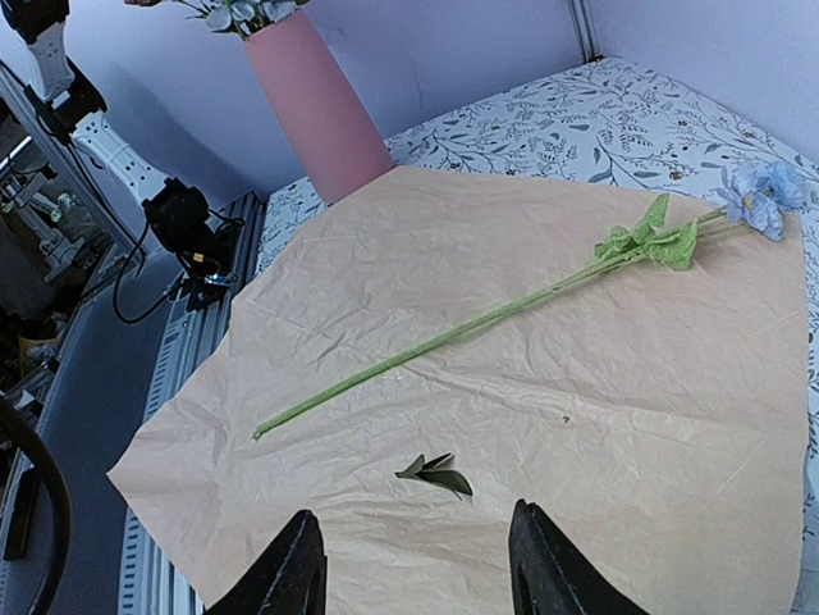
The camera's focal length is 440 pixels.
Which is nearer the fingertip pads, the paper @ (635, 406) or the stem @ (602, 268)?
paper
find the forward offset of the green leaf @ (416, 467) from the fingertips along the tool axis
In centimeters, please. Round it. Number only.
15
